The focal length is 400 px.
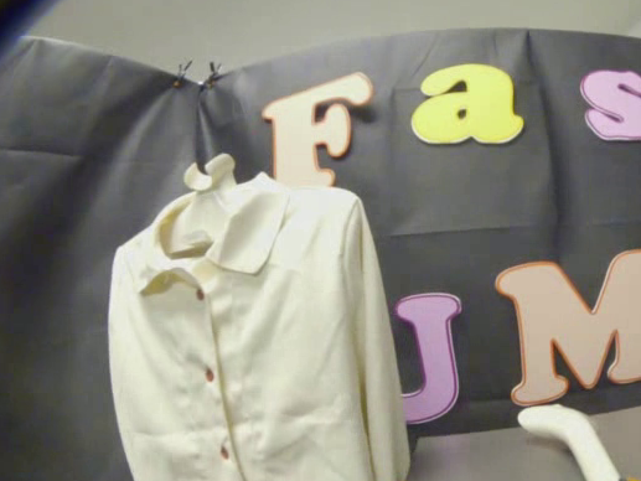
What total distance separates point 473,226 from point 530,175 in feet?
0.58

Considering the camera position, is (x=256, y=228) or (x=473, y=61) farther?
(x=473, y=61)

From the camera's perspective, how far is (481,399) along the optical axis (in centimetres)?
68.8

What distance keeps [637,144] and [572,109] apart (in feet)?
0.59

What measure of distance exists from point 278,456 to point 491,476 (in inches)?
10.18

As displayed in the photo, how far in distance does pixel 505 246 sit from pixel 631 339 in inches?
13.85

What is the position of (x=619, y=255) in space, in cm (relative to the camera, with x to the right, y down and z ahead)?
(58.7, 1.7, 63.6)

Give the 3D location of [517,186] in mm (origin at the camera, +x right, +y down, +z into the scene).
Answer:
(388, -137, 741)

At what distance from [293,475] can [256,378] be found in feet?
0.42

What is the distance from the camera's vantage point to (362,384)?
1.357ft

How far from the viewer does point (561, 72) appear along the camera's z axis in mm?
769

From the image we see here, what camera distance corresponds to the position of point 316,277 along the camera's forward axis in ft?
1.42

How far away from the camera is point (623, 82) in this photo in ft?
2.32

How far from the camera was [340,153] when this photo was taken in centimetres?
88.8

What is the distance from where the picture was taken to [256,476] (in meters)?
0.39

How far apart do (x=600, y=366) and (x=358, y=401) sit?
22.22 inches

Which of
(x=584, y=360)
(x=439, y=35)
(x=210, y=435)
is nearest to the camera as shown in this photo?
(x=210, y=435)

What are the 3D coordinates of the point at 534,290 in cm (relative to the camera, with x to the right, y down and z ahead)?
(41.4, 10.9, 68.9)

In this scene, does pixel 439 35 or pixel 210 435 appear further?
pixel 439 35

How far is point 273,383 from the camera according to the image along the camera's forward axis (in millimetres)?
414

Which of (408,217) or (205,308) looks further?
(408,217)

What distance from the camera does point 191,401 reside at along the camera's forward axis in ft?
1.47

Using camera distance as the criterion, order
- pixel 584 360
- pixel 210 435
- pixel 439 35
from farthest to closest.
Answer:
pixel 439 35
pixel 584 360
pixel 210 435
